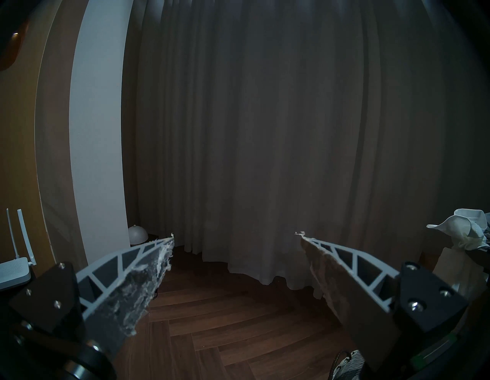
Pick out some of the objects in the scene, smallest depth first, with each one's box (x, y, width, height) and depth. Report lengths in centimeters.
gray curtain: [135, 0, 355, 289], 110.8 cm
white dome lamp: [128, 225, 20, 21], 125.3 cm

